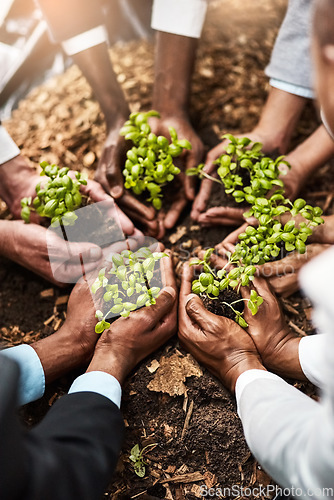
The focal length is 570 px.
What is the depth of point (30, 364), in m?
0.94
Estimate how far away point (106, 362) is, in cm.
93.7
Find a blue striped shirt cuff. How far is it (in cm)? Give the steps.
Pixel: (99, 385)
Endpoints: (74, 380), (121, 391)
Size in the image = √((121 - 74)² + (391 - 380)²) = 48 px
Actual size ≈ 7.5 cm
Distance = focal length · actual size / size in the image = 570 · 7.5 / 48 = 89.1 cm
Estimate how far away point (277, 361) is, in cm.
95.2
